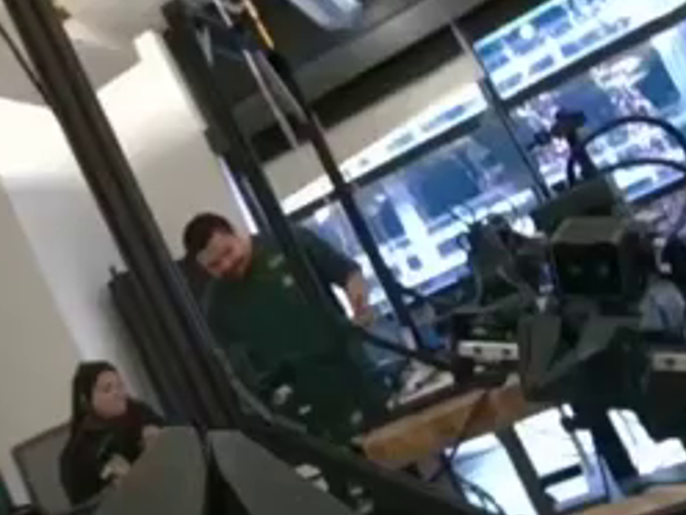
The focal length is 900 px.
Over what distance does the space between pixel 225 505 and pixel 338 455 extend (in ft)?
2.362

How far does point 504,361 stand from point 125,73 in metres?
3.988

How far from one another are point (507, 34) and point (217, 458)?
4571 millimetres

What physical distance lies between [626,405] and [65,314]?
3548mm

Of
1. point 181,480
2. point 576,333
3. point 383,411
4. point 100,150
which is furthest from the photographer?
point 383,411

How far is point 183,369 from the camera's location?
2.663 ft

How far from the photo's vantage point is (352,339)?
2124mm

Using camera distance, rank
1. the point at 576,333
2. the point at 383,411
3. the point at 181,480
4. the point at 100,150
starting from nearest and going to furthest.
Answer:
the point at 181,480
the point at 576,333
the point at 100,150
the point at 383,411

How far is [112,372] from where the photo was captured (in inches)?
124.93

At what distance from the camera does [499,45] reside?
4494mm

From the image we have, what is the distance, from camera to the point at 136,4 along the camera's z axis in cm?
409.8

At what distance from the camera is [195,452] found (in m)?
0.095

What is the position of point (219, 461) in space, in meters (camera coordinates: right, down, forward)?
(-0.013, 0.022, 0.094)

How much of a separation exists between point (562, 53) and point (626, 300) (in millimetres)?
4001

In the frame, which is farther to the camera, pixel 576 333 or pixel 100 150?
pixel 100 150

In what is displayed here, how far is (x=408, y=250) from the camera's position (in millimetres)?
4524

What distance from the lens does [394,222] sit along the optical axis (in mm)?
4542

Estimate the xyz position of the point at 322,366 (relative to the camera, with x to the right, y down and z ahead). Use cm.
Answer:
(-5.6, 25.6, 214.3)

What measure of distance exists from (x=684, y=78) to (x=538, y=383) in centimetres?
404.0

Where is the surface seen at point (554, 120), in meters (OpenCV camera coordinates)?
(0.913, -0.610, 4.433)

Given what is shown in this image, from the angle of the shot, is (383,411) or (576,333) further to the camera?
(383,411)

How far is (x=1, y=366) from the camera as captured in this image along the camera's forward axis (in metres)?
3.901
